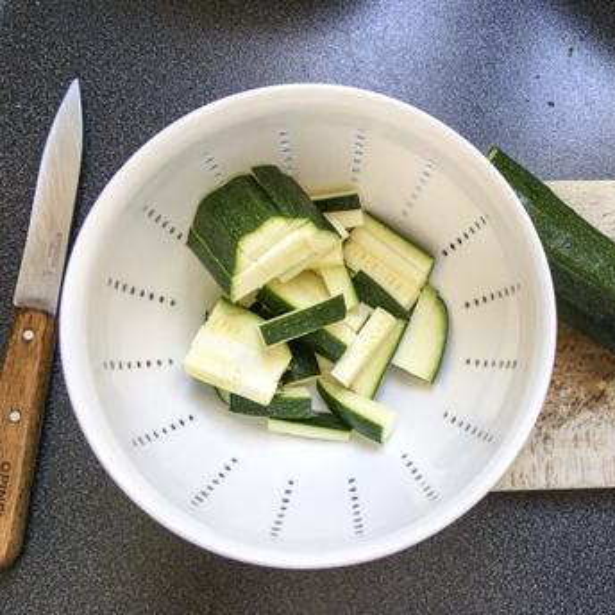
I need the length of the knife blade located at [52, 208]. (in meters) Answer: 0.096
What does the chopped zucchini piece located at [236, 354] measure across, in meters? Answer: 0.031
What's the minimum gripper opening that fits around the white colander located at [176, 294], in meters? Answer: 0.185
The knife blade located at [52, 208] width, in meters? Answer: 0.017
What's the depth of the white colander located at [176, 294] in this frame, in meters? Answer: 0.544
